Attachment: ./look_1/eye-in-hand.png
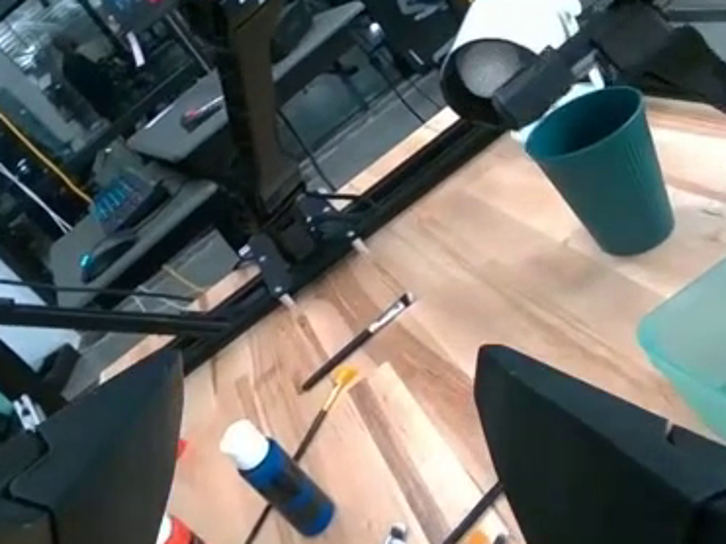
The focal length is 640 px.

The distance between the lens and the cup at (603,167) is 45.0 centimetres.
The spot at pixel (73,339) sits 354.9 centimetres from the camera.
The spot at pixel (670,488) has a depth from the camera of 6.6 centimetres.
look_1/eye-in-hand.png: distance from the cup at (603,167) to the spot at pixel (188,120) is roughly 89.7 centimetres
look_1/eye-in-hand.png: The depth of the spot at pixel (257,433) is 43.1 centimetres.
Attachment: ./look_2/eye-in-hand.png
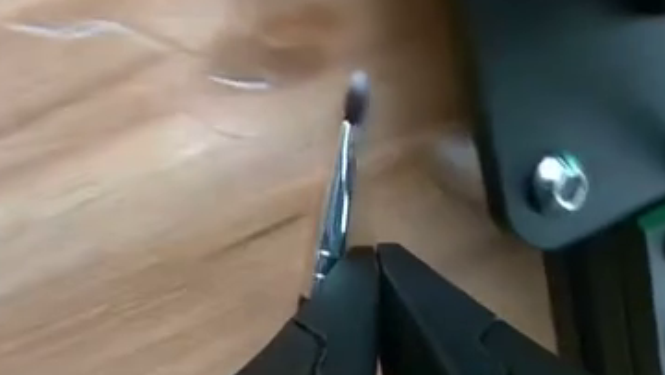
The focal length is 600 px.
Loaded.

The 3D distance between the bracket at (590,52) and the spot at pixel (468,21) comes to 2.1 centimetres.
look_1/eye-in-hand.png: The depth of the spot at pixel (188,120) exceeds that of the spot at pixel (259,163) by 52.0 centimetres.
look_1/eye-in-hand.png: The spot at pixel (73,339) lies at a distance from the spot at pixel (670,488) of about 391.1 centimetres.
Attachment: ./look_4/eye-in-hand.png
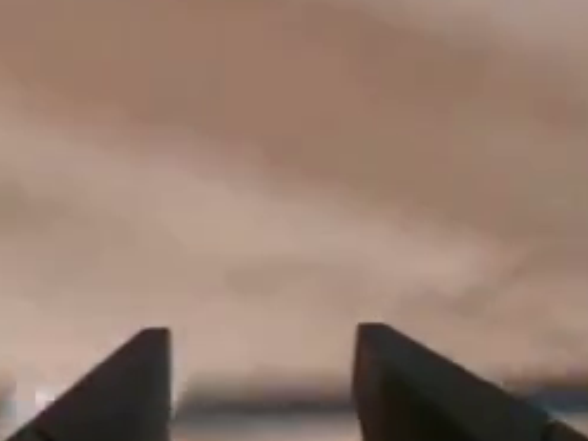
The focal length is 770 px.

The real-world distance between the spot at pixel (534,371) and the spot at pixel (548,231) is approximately 2.8 centimetres.
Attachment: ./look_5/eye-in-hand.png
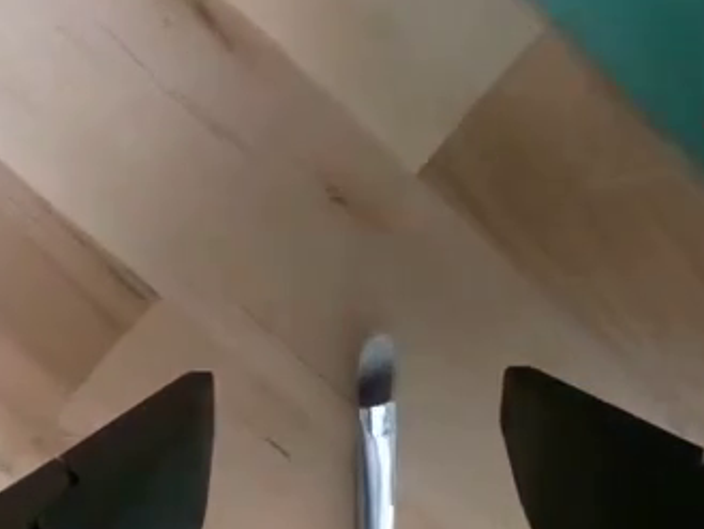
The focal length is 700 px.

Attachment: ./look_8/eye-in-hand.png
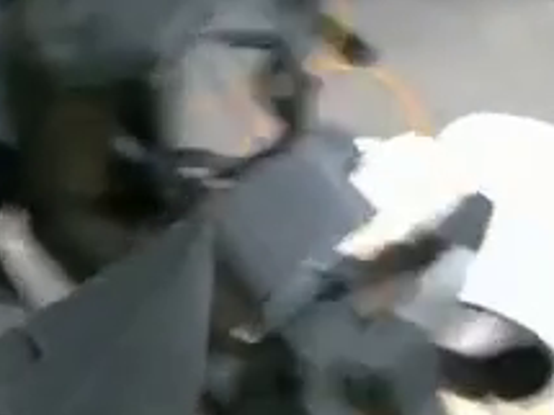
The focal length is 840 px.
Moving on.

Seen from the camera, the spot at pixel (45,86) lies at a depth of 23.0 centimetres.
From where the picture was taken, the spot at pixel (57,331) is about 7.6 centimetres away.
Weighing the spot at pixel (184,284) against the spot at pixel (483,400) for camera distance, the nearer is the spot at pixel (184,284).
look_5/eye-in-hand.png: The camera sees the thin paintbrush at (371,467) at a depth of 12.5 centimetres.
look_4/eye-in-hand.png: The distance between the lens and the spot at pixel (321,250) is 12.9 centimetres.
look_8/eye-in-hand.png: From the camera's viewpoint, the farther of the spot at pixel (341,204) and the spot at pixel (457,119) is the spot at pixel (457,119).
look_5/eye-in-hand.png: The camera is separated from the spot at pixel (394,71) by 11.5 centimetres.
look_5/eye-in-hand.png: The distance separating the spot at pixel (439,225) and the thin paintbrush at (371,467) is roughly 4.5 centimetres.
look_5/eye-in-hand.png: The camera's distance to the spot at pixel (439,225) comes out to 12.0 centimetres.
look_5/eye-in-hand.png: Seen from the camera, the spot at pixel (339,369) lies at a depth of 12.1 centimetres.
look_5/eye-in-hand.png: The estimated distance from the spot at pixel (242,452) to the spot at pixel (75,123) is 6.3 centimetres.
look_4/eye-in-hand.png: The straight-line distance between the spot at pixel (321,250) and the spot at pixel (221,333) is 2.3 centimetres.
